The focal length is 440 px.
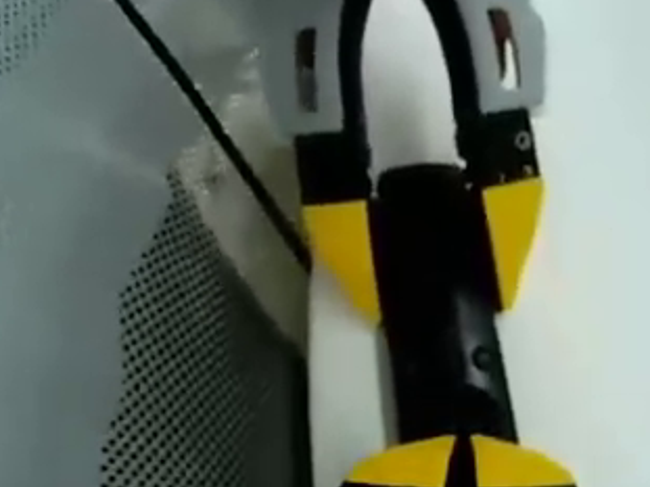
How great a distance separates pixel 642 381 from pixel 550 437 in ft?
0.13

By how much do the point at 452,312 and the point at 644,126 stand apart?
15.0cm

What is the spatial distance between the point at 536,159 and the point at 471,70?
0.04 meters

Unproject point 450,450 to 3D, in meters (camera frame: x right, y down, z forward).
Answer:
(0.028, 0.052, 0.098)

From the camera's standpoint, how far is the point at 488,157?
0.410 ft

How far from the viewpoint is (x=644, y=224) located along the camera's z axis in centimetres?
15.1

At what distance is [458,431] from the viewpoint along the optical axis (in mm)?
120

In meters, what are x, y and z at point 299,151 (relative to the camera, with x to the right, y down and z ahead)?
(-0.008, -0.028, 0.136)

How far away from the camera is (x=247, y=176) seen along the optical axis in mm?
176

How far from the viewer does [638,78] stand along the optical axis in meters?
0.19

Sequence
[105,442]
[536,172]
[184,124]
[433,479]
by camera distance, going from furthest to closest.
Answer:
1. [184,124]
2. [105,442]
3. [536,172]
4. [433,479]

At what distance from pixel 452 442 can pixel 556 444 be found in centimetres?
4.9

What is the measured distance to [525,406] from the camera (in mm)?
132

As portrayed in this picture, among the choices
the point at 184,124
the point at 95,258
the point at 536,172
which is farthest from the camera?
the point at 184,124

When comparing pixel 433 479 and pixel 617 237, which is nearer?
pixel 433 479

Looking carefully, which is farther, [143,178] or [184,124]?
[184,124]

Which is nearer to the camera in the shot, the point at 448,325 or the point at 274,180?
the point at 448,325

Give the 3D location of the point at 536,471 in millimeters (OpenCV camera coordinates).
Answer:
(40, 49, 76)

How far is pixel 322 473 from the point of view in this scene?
5.40 inches

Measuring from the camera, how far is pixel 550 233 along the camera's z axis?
0.16 meters

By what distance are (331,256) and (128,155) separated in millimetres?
118

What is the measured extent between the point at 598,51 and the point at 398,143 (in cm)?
14.5

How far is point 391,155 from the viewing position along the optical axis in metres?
0.20
